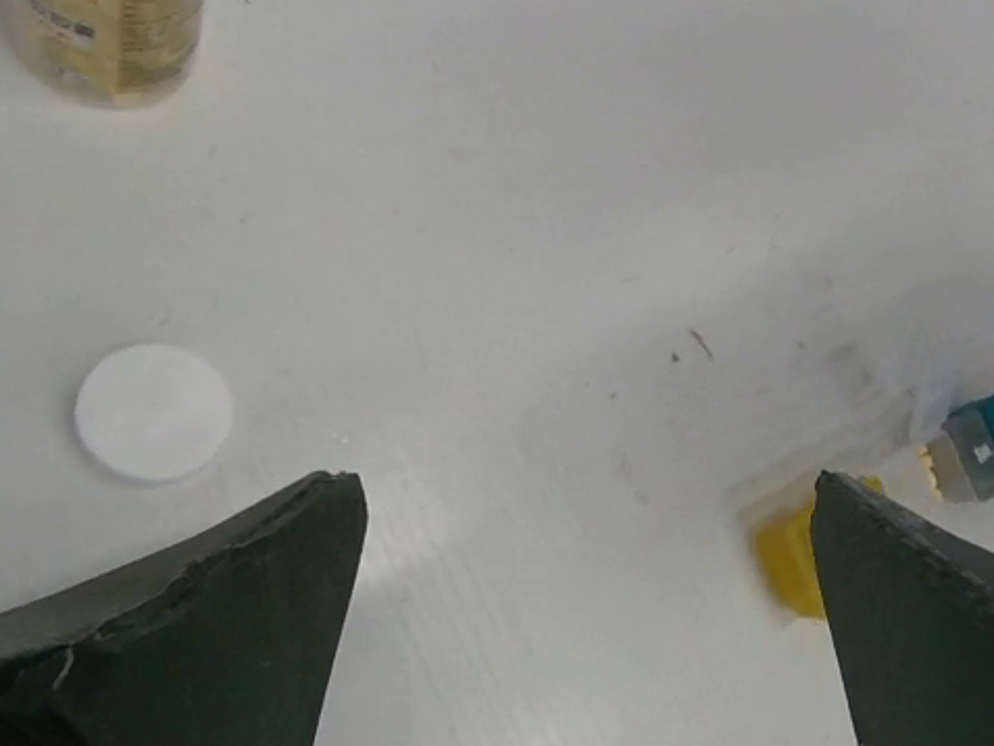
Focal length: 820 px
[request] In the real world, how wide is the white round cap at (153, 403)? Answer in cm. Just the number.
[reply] 4.0
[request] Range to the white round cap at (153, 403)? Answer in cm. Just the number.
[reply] 23.2
